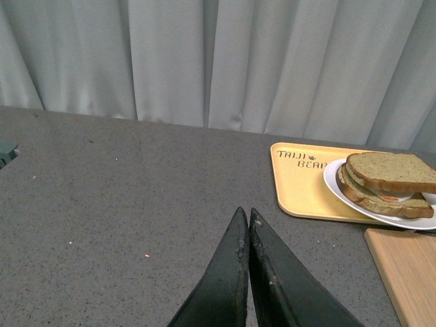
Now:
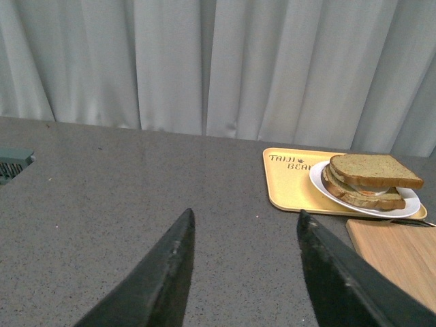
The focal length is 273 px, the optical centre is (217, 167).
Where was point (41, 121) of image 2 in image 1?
[29, 110]
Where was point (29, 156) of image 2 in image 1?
[13, 149]
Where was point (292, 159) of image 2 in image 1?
[303, 155]
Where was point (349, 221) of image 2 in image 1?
[368, 230]
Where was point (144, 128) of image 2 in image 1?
[140, 118]
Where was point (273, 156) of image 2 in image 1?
[282, 152]
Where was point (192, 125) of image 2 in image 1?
[193, 116]
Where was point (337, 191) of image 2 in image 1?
[355, 196]
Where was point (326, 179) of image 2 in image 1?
[342, 181]
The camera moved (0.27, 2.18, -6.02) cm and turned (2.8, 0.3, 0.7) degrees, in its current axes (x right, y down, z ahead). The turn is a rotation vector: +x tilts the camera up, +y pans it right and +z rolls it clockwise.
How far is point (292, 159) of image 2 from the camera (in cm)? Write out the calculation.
Same point in image 1: (303, 155)
Lens distortion: small
Without the rotation = (303, 155) rotated by (-2.8, -0.3, -0.7) degrees = (301, 167)
Parallax in x = 301 − 292 = 9 px, too small to triangulate
Depth ≈ 68.1 cm
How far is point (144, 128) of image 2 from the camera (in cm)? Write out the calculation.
Same point in image 1: (140, 118)
Lens distortion: small
Without the rotation = (140, 118) rotated by (-2.8, -0.3, -0.7) degrees = (139, 133)
Parallax in x = 139 − 144 = -5 px, too small to triangulate
Depth ≈ 77.2 cm
